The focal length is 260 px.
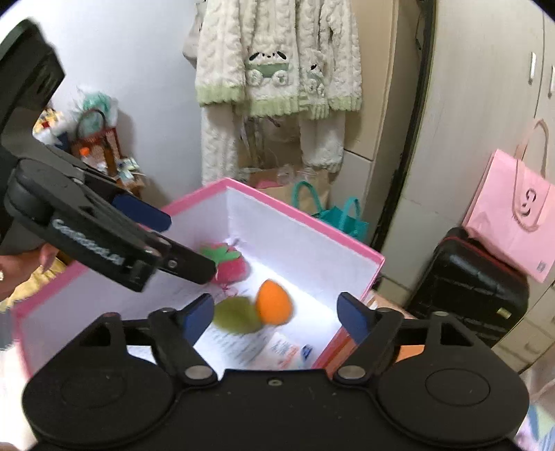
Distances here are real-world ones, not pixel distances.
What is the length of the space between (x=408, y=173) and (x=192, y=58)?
1.05 m

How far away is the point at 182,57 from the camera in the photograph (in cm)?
95.1

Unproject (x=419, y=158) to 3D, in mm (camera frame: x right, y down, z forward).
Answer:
(475, -268, 719)

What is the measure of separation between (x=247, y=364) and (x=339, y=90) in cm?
83.2

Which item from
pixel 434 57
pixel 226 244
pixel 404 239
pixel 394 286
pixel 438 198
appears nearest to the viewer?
pixel 226 244

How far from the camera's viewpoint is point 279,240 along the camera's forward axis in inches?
11.64

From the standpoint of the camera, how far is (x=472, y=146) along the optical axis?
56.8 cm

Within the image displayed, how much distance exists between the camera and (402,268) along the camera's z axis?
0.97 metres

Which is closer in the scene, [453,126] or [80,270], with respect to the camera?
[80,270]

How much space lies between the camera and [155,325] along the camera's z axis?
0.258 ft

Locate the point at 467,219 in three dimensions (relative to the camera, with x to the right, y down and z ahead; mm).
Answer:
(552, -61, 588)

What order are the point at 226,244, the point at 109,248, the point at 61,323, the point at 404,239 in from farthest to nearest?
the point at 404,239 → the point at 226,244 → the point at 61,323 → the point at 109,248

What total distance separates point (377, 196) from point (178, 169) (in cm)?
103.2

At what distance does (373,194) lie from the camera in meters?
1.08

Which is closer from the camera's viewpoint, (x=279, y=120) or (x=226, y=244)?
(x=226, y=244)

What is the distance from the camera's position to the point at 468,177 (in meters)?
0.62

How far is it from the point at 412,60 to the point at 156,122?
1181 mm

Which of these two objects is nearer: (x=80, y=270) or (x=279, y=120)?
(x=80, y=270)

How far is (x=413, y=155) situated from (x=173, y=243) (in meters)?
0.83

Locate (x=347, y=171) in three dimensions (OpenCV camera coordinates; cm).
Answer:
(32.2, -30.3, 107.6)

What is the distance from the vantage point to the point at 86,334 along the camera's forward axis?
64mm

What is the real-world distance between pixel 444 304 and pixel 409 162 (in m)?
0.47

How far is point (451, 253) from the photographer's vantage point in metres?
0.60
